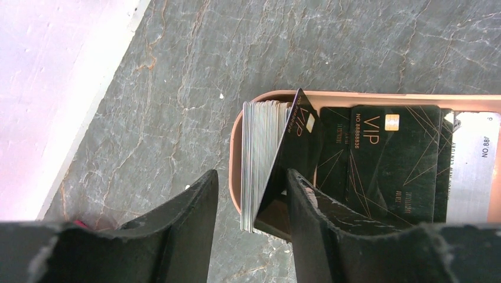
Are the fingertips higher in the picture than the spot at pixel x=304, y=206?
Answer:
yes
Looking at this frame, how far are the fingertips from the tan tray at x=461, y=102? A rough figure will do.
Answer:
13 cm
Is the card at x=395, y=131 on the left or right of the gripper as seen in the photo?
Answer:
right
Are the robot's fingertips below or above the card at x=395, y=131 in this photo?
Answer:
below
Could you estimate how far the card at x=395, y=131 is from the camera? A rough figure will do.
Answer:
17 cm
